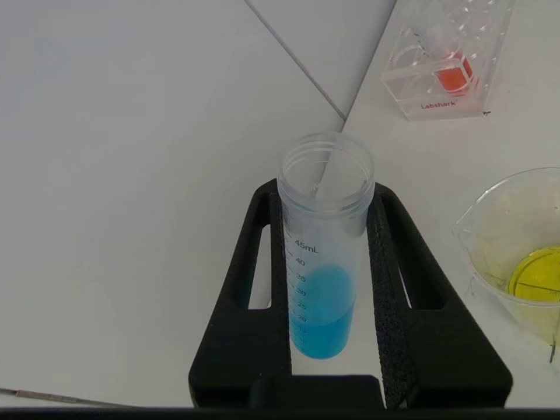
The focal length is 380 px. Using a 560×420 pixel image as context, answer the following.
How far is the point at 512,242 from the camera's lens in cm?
28.6

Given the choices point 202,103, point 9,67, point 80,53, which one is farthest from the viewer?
point 202,103

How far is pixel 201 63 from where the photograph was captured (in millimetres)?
353

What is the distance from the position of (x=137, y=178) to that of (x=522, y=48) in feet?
1.33

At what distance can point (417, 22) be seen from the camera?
326mm

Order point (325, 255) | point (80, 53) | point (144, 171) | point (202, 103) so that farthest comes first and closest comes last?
point (202, 103) > point (144, 171) > point (80, 53) > point (325, 255)

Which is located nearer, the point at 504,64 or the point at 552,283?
the point at 552,283

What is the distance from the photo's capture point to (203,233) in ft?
1.23

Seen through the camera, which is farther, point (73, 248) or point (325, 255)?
point (73, 248)

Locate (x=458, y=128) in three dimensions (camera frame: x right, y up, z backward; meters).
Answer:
(0.188, 0.086, -0.388)

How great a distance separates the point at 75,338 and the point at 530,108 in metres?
0.45

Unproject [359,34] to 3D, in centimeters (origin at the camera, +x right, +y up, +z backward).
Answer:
(11.0, 24.1, -51.1)

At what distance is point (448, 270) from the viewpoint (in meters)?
0.33

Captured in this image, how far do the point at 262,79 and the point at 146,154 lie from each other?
0.15m

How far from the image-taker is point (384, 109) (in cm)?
46.8

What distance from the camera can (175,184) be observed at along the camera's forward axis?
350 millimetres

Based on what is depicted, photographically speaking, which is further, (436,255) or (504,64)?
(504,64)

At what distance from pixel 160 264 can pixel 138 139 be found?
0.371 ft

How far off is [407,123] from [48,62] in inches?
13.97

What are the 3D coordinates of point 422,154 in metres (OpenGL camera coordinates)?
(0.155, 0.061, -0.405)

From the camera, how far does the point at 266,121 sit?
0.41 m

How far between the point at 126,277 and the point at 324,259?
0.828ft

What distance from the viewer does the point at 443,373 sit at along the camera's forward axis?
0.209ft
